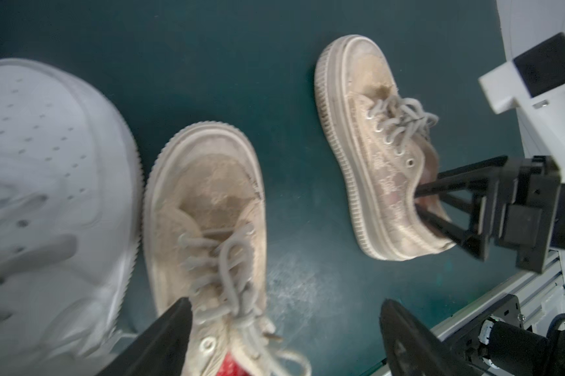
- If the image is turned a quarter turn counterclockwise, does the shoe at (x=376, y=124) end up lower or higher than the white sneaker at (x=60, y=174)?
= higher
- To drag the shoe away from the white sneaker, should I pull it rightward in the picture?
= yes
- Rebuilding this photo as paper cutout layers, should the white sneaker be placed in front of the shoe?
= yes
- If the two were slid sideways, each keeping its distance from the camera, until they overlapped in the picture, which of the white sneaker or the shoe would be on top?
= the white sneaker
